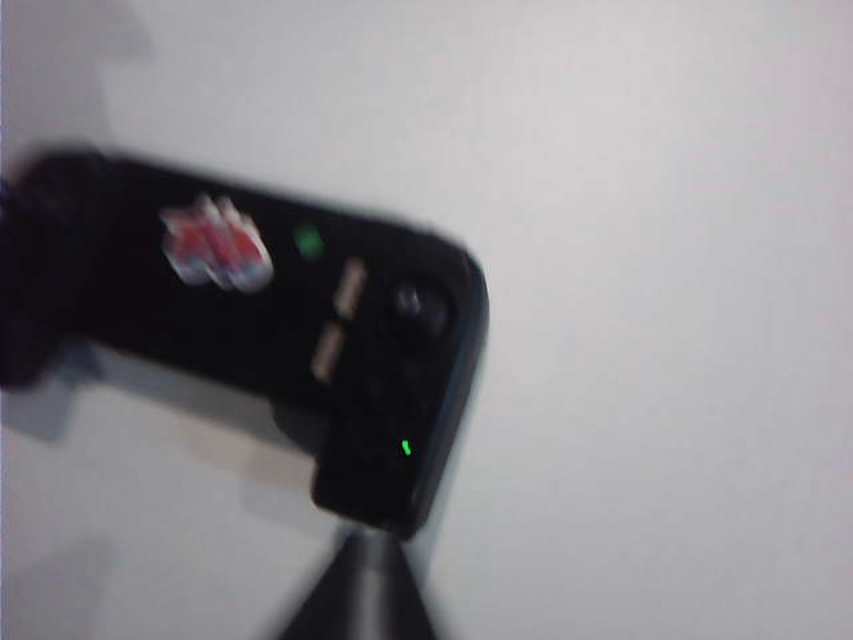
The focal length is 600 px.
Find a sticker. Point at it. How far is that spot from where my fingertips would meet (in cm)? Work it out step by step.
Where the fingertips would meet: pixel (377, 554), depth ~ 9.6 cm
Sticker: pixel (211, 243), depth ~ 22.9 cm
Forward = object depth - fingertip depth = 22.9 - 9.6 = 13.3 cm
Right of the fingertips ~ -7.5 cm
Down from the fingertips ~ -6.5 cm
Total distance = sqrt(forward**2 + right**2 + down**2) = sqrt(13.3**2 + (-7.5)**2 + (-6.5)**2) = 16.6 cm
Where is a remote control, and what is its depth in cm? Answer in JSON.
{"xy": [344, 316], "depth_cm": 21.2}
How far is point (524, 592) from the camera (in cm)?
22.0
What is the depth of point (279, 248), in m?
0.222
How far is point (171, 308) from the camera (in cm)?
23.0
